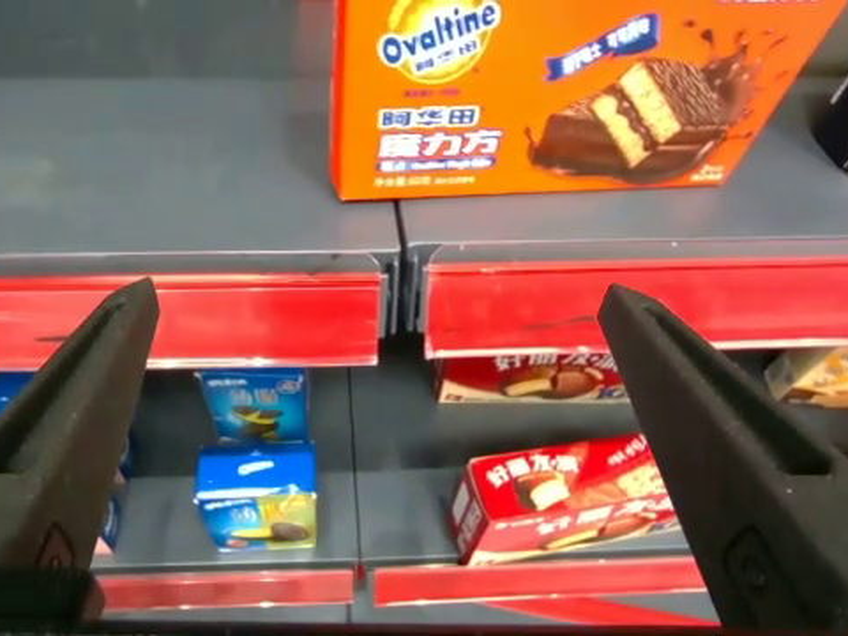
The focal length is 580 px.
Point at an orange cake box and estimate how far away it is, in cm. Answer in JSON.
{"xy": [507, 96], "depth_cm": 21.4}
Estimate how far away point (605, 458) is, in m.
0.490
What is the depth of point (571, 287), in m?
0.233
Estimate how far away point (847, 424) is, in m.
0.621
